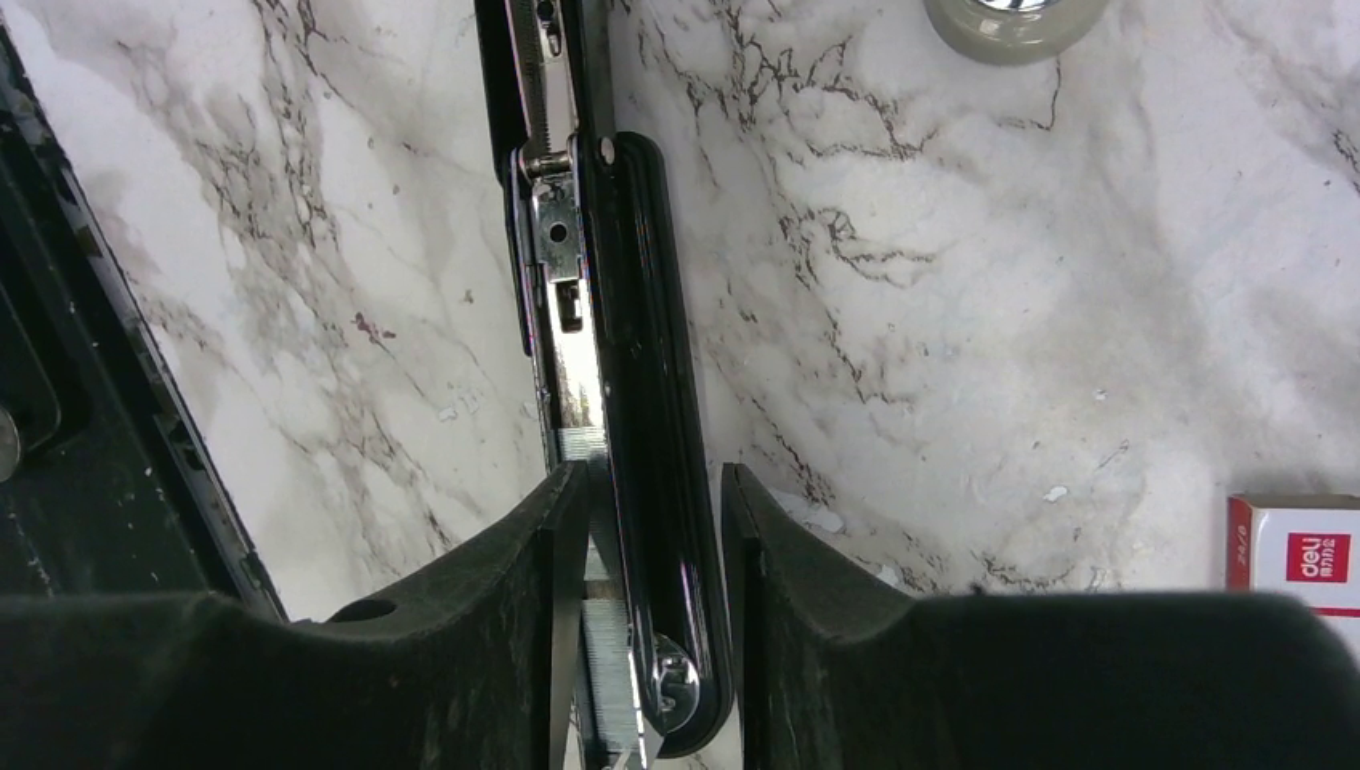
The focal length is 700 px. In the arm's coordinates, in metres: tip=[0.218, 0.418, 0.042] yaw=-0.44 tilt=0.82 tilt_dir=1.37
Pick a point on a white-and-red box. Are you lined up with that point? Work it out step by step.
White-and-red box: pixel (1291, 533)
Where the gripper would land if it went straight down: (669, 470)
Offset right in the picture ≈ 0.124 m
Offset up in the picture ≈ -0.009 m
Picture right, in the arm's axes = (cos(yaw), sin(yaw)) = (cos(-0.44), sin(-0.44)) = (0.905, -0.426)
Picture up, in the arm's axes = (-sin(yaw), cos(yaw)) = (0.426, 0.905)
Move = offset right × picture right + offset up × picture up = 0.124 × (0.905, -0.426) + (-0.009) × (0.426, 0.905) = (0.108, -0.061) m
Target = tip + move = (0.218, 0.418) + (0.108, -0.061) = (0.326, 0.357) m
Length of the move = √(0.108² + (-0.061)²) = 0.124 m
Lined up (within 0.02 m)? 0.124 ≥ 0.02, so no
